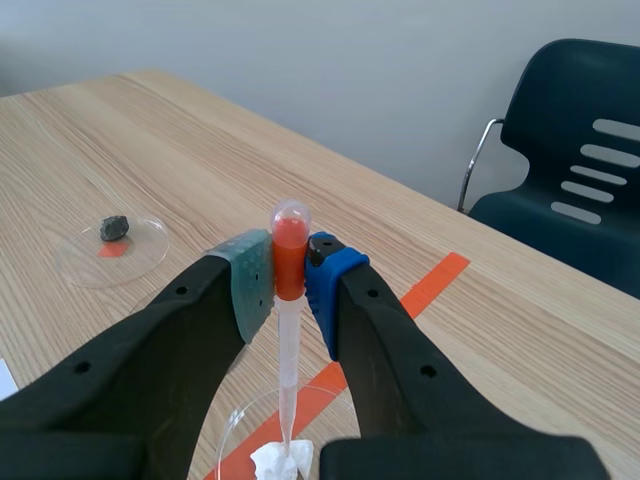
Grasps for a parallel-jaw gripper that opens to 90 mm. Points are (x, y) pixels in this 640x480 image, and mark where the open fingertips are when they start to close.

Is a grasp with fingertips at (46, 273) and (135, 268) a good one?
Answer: No

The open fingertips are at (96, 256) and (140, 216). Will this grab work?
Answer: Yes

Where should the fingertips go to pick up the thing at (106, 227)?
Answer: [[90, 239], [141, 230]]

